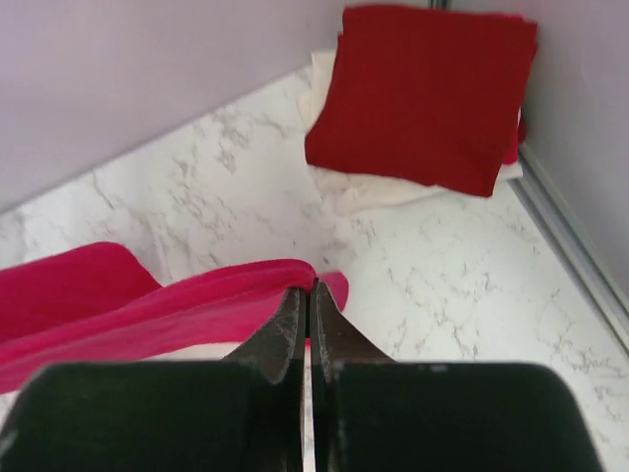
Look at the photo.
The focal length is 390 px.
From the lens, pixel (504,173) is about 49.5 centimeters away.
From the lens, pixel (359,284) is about 54.0 centimeters away.
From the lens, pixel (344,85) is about 49.7 centimeters away.
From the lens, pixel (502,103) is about 43.0 centimeters away.
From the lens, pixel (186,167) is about 67.1 centimeters away.
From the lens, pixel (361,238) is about 56.0 centimeters away.
